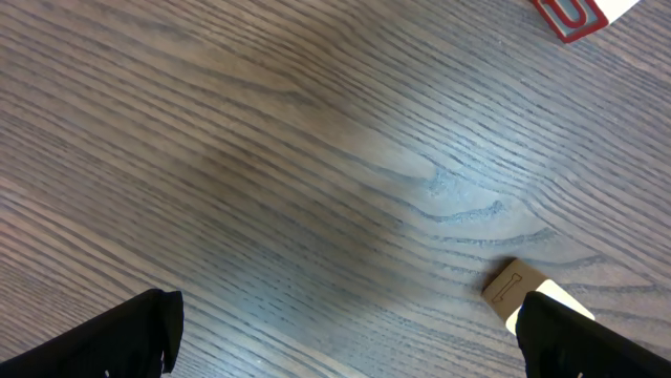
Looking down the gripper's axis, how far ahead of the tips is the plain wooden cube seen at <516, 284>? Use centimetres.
Roughly 5.7 centimetres.
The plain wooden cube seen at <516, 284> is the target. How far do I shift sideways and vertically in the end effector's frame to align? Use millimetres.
Right: 88 millimetres, down: 41 millimetres.
